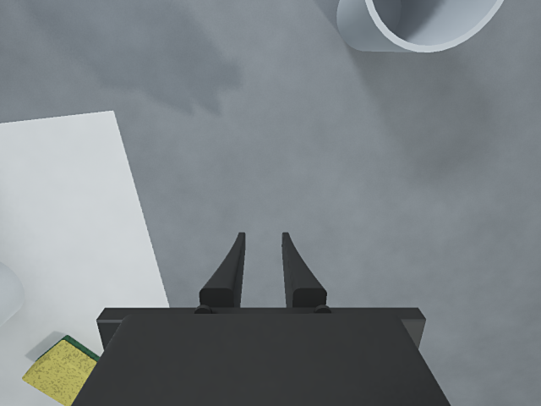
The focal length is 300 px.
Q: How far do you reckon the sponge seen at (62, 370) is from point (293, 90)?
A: 14.3 inches
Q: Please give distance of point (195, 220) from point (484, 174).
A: 10.7 inches
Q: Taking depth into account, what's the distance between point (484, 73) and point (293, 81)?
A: 6.1 inches
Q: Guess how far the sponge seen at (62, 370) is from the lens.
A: 12.2 inches
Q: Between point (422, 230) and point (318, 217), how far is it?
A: 4.1 inches
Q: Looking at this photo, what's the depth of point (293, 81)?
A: 9.5 inches
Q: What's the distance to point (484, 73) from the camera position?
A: 9.5 inches
